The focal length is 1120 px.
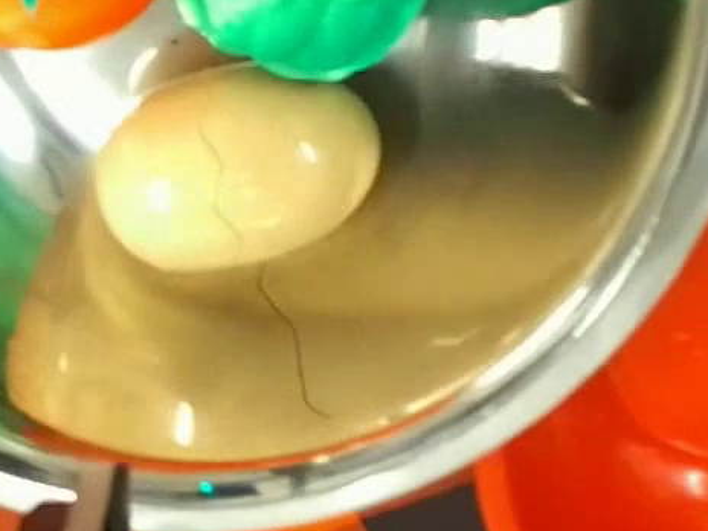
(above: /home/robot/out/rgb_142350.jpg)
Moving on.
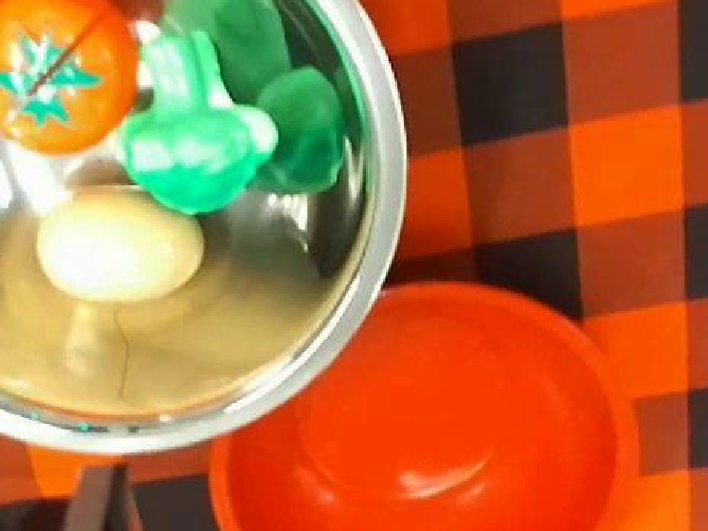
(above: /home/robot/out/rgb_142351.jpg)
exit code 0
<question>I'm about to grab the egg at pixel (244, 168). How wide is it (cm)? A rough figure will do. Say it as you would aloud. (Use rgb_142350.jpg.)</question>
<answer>Four centimetres.</answer>
